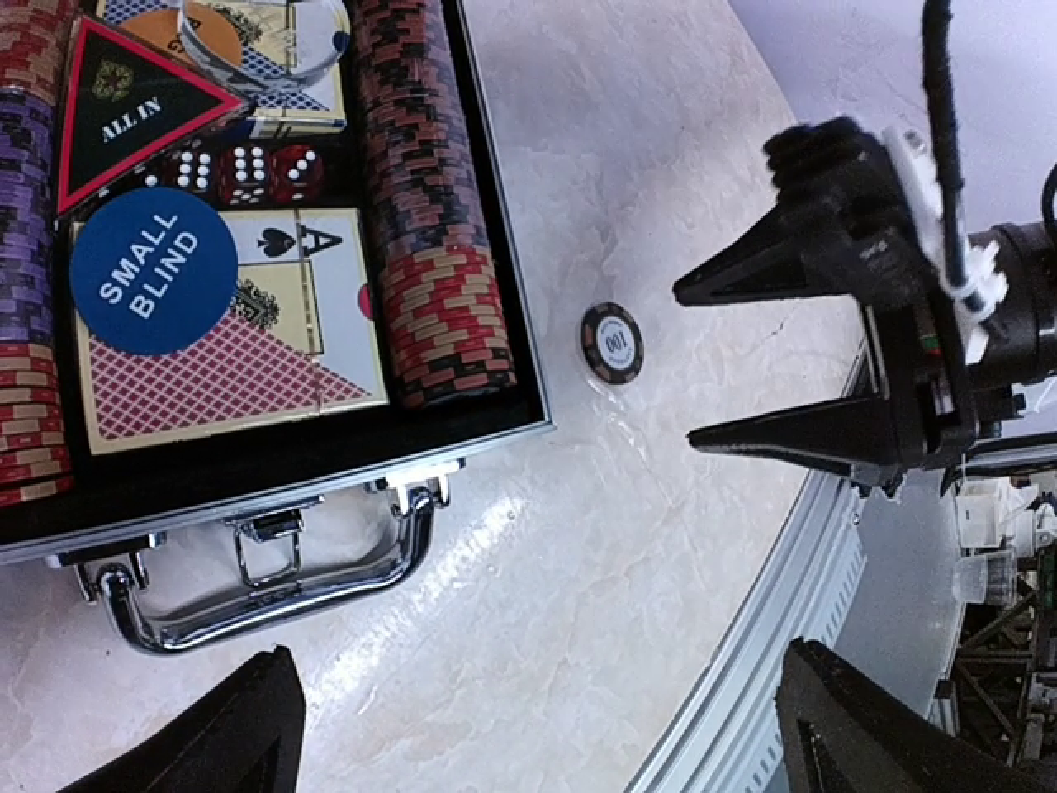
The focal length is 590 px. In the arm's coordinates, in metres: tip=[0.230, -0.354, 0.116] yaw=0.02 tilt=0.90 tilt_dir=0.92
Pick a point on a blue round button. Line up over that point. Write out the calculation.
Blue round button: at (156, 256)
Where the gripper would land: (343, 610)
Offset right in the image ~ -0.068 m
Offset up in the image ~ 0.096 m
Image right, in the arm's axes = (cos(yaw), sin(yaw)) = (cos(0.02), sin(0.02)) = (1.000, 0.020)
Image up, in the arm's axes = (-sin(yaw), cos(yaw)) = (-0.020, 1.000)
Move = offset right * image right + offset up * image up = -0.068 * (1.000, 0.020) + 0.096 * (-0.020, 1.000) = (-0.070, 0.095) m
Target = tip + move = (0.230, -0.354) + (-0.070, 0.095) = (0.160, -0.259) m
Length of the move = sqrt((-0.070)**2 + 0.095**2) = 0.118 m
Already lined up (within 0.02 m)? 0.118 >= 0.02, so no
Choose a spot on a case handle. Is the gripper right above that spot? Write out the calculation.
Case handle: at (266, 607)
Where the gripper would land: (343, 610)
Offset right in the image ~ -0.025 m
Offset up in the image ~ 0.002 m
Image right, in the arm's axes = (cos(yaw), sin(yaw)) = (cos(0.02), sin(0.02)) = (1.000, 0.020)
Image up, in the arm's axes = (-sin(yaw), cos(yaw)) = (-0.020, 1.000)
Move = offset right * image right + offset up * image up = -0.025 * (1.000, 0.020) + 0.002 * (-0.020, 1.000) = (-0.025, 0.002) m
Target = tip + move = (0.230, -0.354) + (-0.025, 0.002) = (0.205, -0.352) m
Length of the move = sqrt((-0.025)**2 + 0.002**2) = 0.025 m
Lined up (within 0.02 m)? 0.025 >= 0.02, so no
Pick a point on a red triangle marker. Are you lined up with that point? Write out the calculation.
Red triangle marker: at (137, 99)
Where the gripper would land: (343, 610)
Offset right in the image ~ -0.085 m
Offset up in the image ~ 0.139 m
Image right, in the arm's axes = (cos(yaw), sin(yaw)) = (cos(0.02), sin(0.02)) = (1.000, 0.020)
Image up, in the arm's axes = (-sin(yaw), cos(yaw)) = (-0.020, 1.000)
Move = offset right * image right + offset up * image up = -0.085 * (1.000, 0.020) + 0.139 * (-0.020, 1.000) = (-0.088, 0.137) m
Target = tip + move = (0.230, -0.354) + (-0.088, 0.137) = (0.142, -0.217) m
Length of the move = sqrt((-0.088)**2 + 0.137**2) = 0.163 m
Lined up (within 0.02 m)? 0.163 >= 0.02, so no
